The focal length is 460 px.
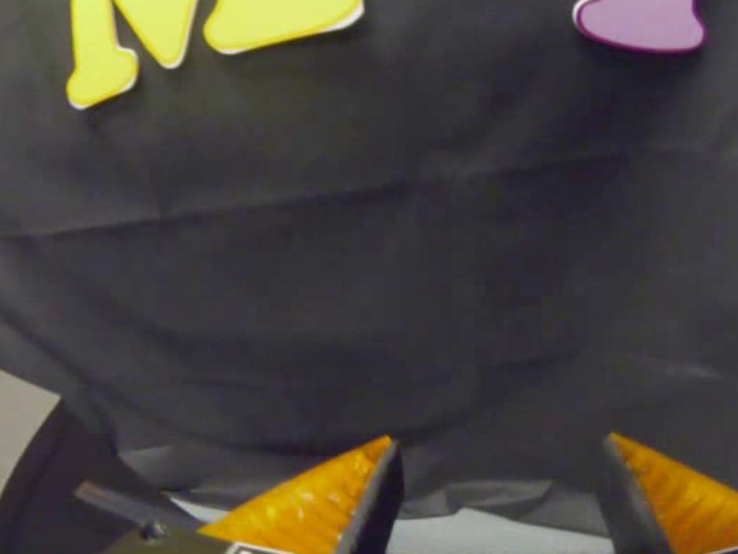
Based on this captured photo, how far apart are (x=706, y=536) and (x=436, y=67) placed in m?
0.383

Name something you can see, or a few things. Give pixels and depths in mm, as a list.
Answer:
- booth wall [497, 235]: 429 mm

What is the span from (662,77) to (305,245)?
1.278 feet

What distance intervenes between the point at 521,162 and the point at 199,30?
1.105ft

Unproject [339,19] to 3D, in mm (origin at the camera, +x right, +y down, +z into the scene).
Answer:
(-42, -236, 318)

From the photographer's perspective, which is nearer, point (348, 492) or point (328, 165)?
point (348, 492)

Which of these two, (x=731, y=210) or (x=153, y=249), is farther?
(x=153, y=249)

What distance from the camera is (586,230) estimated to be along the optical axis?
406 millimetres

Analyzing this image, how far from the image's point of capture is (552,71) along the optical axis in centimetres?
32.3

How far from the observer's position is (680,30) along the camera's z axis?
0.266 m

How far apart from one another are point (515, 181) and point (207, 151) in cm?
30.3

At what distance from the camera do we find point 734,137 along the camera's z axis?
303 millimetres

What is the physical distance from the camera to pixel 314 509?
0.346 ft

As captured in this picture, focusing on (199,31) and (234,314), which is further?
(234,314)

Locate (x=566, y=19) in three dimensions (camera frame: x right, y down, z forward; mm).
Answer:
(142, -244, 291)

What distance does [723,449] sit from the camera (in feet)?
1.507

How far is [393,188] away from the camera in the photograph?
0.419 m

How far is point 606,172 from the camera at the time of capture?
36.7 centimetres
